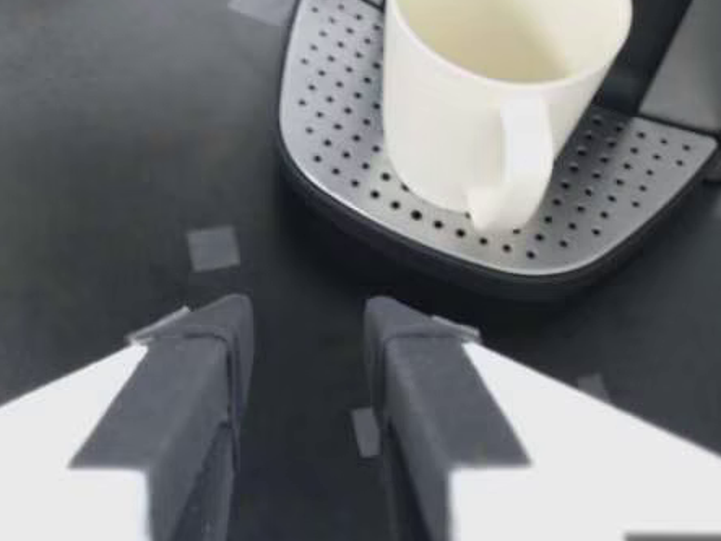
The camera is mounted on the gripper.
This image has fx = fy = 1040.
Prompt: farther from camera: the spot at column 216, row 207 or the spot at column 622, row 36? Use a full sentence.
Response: Of the two, the spot at column 216, row 207 and the spot at column 622, row 36, the farther is the spot at column 216, row 207.

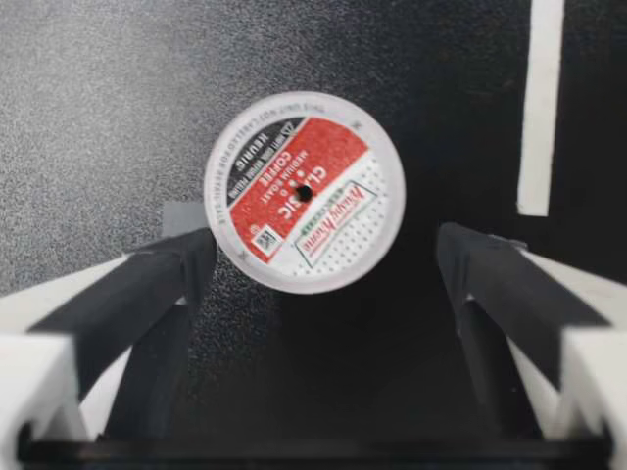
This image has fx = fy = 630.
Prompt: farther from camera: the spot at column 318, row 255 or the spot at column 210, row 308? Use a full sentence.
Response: Of the two, the spot at column 318, row 255 and the spot at column 210, row 308, the farther is the spot at column 210, row 308.

